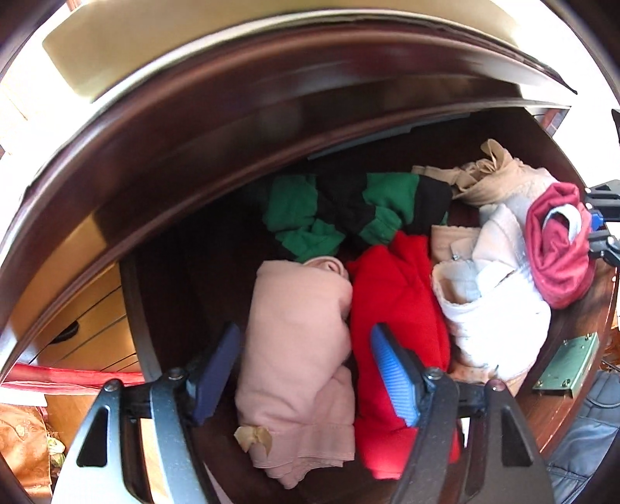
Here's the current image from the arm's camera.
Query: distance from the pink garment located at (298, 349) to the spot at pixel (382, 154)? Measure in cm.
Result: 19 cm.
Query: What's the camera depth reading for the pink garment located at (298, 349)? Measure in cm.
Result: 12 cm.
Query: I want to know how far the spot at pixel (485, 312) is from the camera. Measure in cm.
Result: 10 cm.
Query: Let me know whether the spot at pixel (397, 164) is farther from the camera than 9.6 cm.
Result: Yes.
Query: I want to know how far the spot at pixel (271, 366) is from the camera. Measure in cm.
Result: 12 cm.
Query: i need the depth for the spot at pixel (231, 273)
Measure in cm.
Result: 15 cm.
